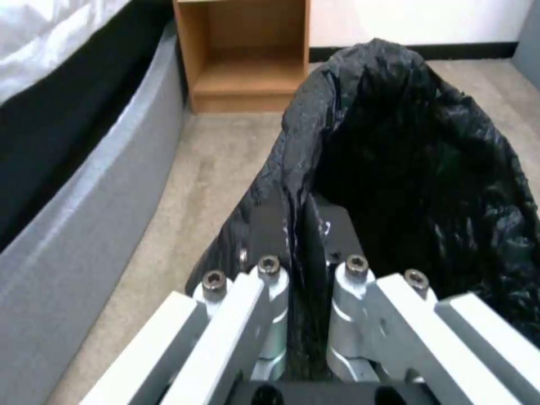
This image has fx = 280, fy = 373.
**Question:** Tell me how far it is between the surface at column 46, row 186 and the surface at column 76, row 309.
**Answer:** about 16.8 centimetres

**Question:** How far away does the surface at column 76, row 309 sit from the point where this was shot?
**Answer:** about 48.4 centimetres

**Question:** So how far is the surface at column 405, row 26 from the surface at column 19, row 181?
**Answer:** about 123.5 centimetres

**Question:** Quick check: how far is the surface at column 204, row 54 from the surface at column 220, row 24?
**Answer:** about 14.8 centimetres

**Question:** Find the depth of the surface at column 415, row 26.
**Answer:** about 107.5 centimetres

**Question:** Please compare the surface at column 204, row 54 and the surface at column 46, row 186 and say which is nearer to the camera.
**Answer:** the surface at column 46, row 186

